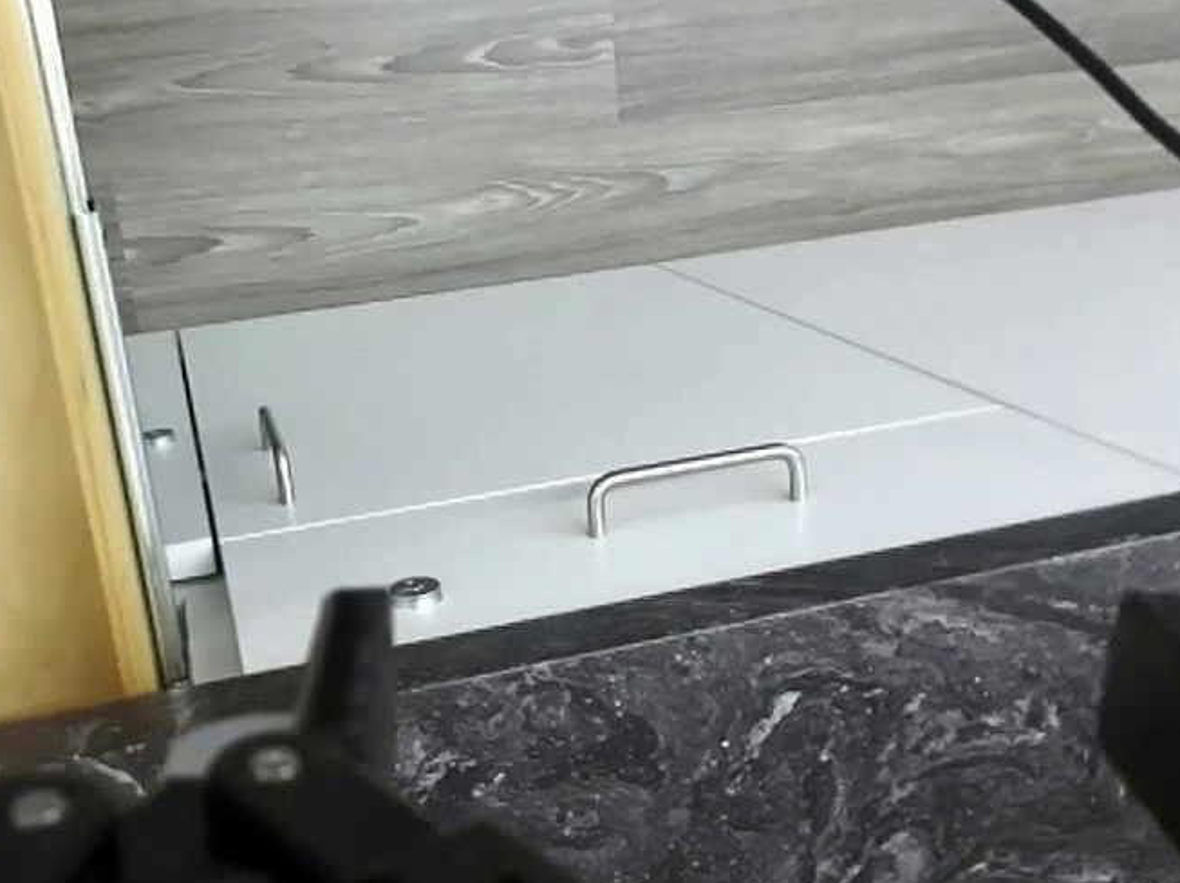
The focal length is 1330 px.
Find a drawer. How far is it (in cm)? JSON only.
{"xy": [960, 474], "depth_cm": 66.4}
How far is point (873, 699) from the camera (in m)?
0.541
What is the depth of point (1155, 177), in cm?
152.2
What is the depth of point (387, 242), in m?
1.313
